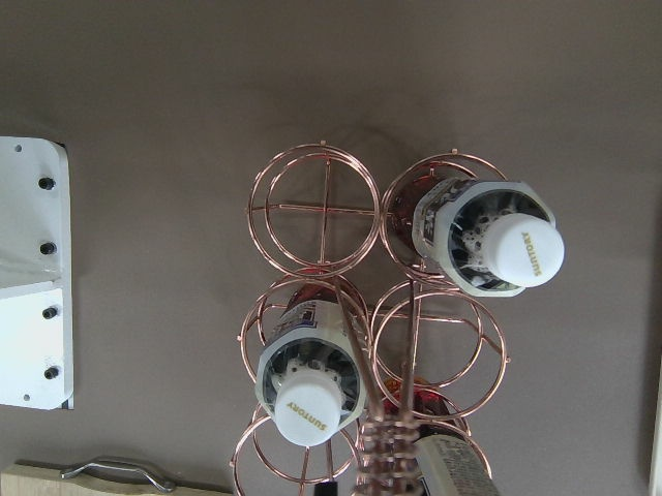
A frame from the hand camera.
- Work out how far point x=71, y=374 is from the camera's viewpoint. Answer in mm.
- 477 mm or so.
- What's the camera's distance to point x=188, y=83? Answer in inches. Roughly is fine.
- Estimated at 17 in.
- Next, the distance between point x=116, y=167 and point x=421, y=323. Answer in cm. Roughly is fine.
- 31 cm or so.
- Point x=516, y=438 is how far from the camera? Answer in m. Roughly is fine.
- Roughly 0.44 m.
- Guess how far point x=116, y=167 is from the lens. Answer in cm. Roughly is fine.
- That's 44 cm.
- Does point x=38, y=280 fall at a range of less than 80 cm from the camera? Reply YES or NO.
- YES
